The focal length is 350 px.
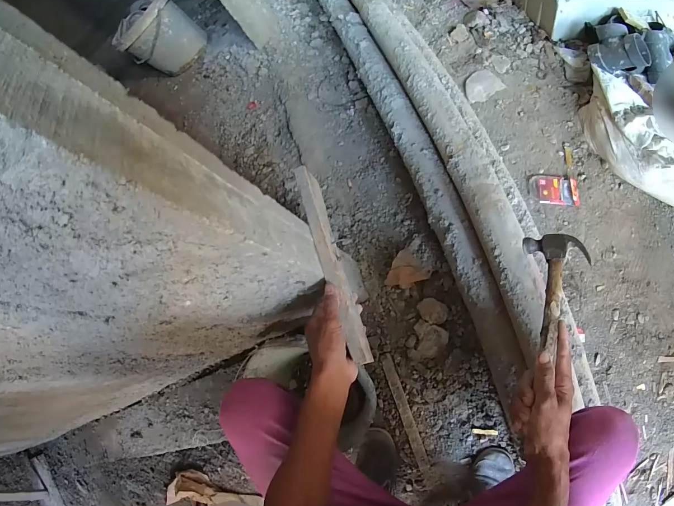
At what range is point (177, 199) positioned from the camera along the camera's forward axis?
22.9 cm

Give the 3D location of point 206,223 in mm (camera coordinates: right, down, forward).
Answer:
(-105, -25, 262)

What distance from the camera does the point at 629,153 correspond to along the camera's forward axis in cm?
58.2

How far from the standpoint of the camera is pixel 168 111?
1.350 meters

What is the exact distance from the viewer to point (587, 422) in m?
0.286

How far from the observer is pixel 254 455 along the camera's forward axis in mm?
409

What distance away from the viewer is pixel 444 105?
0.637 meters

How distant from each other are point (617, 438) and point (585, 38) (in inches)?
44.71

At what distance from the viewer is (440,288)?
72.8cm

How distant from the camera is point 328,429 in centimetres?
38.8

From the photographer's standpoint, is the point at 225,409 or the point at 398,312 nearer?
the point at 225,409

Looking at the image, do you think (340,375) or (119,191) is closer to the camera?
(119,191)

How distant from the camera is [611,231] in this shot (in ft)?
2.115

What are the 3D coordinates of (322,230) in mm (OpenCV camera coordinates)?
(-22, -34, 528)

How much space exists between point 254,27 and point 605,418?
4.715 feet

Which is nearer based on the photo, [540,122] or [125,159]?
[125,159]

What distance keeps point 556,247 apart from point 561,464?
27.7 cm

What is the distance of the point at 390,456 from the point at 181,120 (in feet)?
4.516

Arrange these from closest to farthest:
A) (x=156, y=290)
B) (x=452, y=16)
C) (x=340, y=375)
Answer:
1. (x=156, y=290)
2. (x=340, y=375)
3. (x=452, y=16)

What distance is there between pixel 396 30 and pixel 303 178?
0.526 meters

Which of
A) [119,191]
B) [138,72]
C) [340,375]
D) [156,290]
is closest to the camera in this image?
[119,191]

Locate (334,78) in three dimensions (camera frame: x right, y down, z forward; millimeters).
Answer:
(-26, -563, 1011)

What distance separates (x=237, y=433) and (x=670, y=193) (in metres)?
1.045
